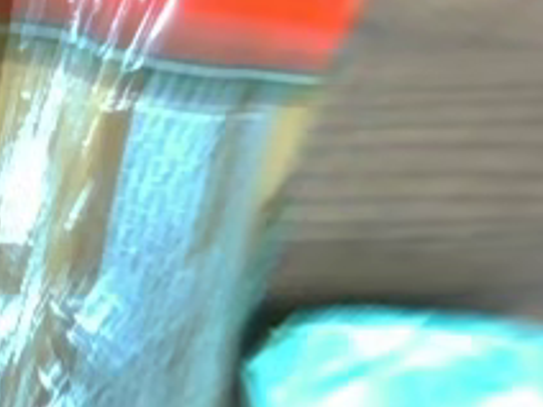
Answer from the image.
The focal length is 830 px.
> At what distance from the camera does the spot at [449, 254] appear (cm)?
It's about 21.3 cm away.
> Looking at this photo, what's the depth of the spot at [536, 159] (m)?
It's 0.213 m away.
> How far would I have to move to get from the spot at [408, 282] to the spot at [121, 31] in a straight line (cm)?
roughly 10.8 cm
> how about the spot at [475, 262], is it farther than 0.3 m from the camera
no
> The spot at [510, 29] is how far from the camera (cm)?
About 19.8 cm.
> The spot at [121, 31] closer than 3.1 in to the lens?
no
